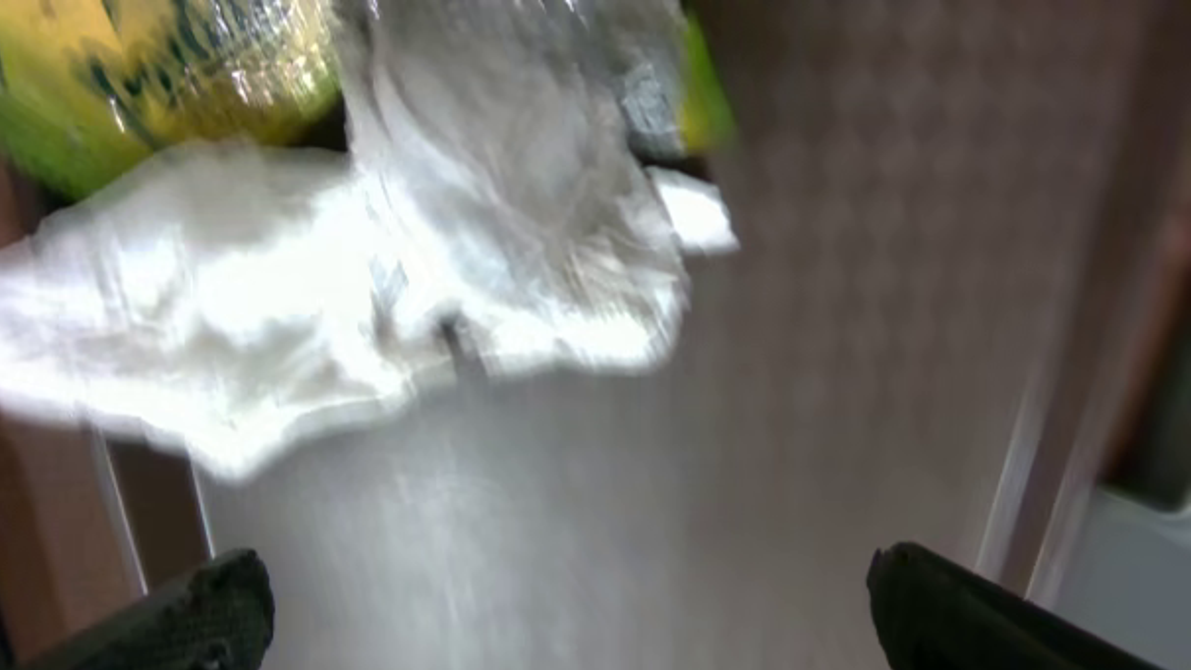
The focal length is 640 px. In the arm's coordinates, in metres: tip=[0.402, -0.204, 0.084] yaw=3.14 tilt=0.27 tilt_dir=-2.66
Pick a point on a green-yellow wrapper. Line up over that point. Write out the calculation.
Green-yellow wrapper: at (150, 71)
Spot straight below the gripper: (487, 375)
Offset right in the image ≈ -0.063 m
Offset up in the image ≈ 0.073 m
Image right, in the arm's axes = (cos(yaw), sin(yaw)) = (cos(3.14), sin(3.14)) = (-1.000, 0.002)
Image up, in the arm's axes = (-sin(yaw), cos(yaw)) = (-0.002, -1.000)
Move = offset right · image right + offset up · image up = -0.063 · (-1.000, 0.002) + 0.073 · (-0.002, -1.000) = (0.063, -0.073) m
Goal = tip + move = (0.402, -0.204) + (0.063, -0.073) = (0.465, -0.277) m
Distance to move = √(0.063² + (-0.073)²) = 0.096 m
Lined up to begin with (within 0.02 m)? 0.096 ≥ 0.02, so no
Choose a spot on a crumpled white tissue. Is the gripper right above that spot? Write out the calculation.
Crumpled white tissue: at (327, 323)
Spot straight below the gripper: (487, 375)
Offset right in the image ≈ -0.038 m
Offset up in the image ≈ 0.022 m
Image right, in the arm's axes = (cos(yaw), sin(yaw)) = (cos(3.14), sin(3.14)) = (-1.000, 0.002)
Image up, in the arm's axes = (-sin(yaw), cos(yaw)) = (-0.002, -1.000)
Move = offset right · image right + offset up · image up = -0.038 · (-1.000, 0.002) + 0.022 · (-0.002, -1.000) = (0.038, -0.022) m
Goal = tip + move = (0.402, -0.204) + (0.038, -0.022) = (0.440, -0.226) m
Distance to move = √(0.038² + (-0.022)²) = 0.044 m
Lined up (within 0.02 m)? 0.044 ≥ 0.02, so no
